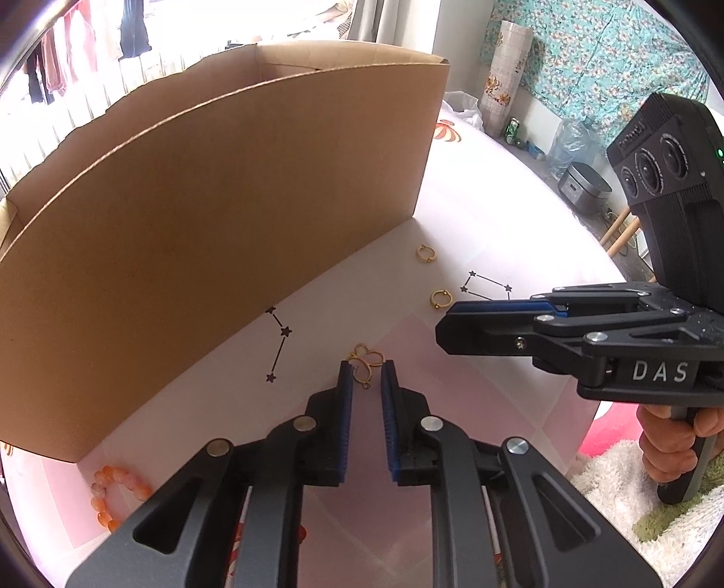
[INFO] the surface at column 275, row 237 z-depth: 10.8 centimeters
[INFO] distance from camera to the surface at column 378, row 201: 14.1 centimeters
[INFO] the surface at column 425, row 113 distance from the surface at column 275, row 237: 9.3 centimeters
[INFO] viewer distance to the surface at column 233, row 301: 11.6 centimeters
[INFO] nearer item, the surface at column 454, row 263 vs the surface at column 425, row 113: the surface at column 425, row 113
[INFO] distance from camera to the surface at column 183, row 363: 11.6 centimeters
